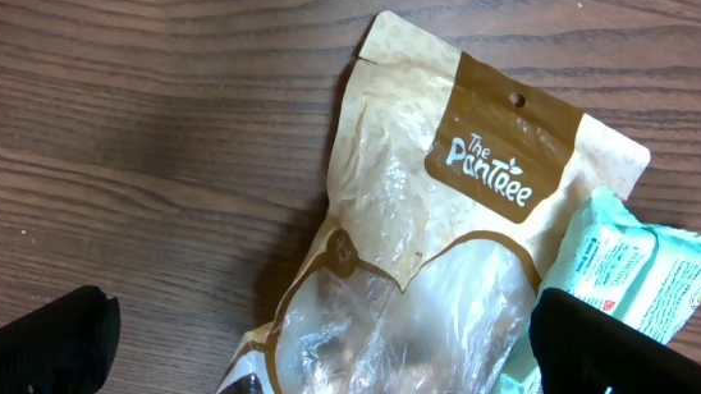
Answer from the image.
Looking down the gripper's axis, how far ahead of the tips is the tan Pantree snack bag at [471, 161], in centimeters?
The tan Pantree snack bag at [471, 161] lies ahead of the gripper tips, along the gripper axis, by 9.4 cm.

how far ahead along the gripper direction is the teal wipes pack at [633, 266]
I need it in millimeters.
Along where the gripper points, the separation between its tips and the teal wipes pack at [633, 266] is 72 mm.

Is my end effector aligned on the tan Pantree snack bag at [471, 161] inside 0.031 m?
No

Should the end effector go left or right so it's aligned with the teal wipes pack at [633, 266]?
The teal wipes pack at [633, 266] lies to the gripper's right.

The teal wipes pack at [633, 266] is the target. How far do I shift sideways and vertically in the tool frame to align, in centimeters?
The in-plane displacement from the gripper axis to the teal wipes pack at [633, 266] amounts to 14.3 cm to the right and 4.7 cm down.

